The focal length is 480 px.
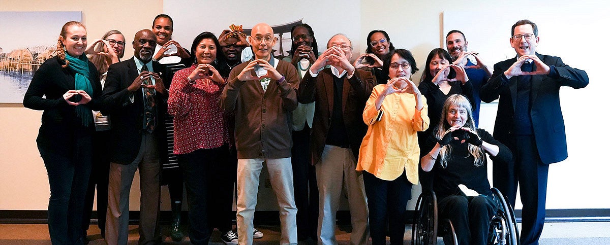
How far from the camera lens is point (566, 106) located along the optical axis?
4680mm

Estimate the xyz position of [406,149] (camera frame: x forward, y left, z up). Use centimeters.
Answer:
(338, -72, -19)

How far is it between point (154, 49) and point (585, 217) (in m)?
4.33

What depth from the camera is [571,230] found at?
441 centimetres

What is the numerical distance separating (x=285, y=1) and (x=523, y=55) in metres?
2.15

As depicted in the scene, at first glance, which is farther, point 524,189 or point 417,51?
point 417,51

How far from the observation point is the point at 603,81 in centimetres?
467

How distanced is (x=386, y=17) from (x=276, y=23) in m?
1.06

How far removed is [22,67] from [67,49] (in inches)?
59.4

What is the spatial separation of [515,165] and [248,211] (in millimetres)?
2044

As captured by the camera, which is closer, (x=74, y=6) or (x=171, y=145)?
(x=171, y=145)

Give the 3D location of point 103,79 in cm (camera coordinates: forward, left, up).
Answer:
(394, 165, 35)

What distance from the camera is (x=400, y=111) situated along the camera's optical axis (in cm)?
342

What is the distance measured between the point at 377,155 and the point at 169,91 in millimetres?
1604

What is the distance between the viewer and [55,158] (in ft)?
10.9

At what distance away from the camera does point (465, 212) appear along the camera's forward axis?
3.07 meters

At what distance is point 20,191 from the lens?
471 centimetres

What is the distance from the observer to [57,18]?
455cm

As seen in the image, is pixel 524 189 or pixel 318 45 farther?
pixel 318 45

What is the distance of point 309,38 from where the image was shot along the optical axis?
4035 millimetres

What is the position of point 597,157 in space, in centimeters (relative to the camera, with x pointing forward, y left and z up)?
(473, -287, -34)
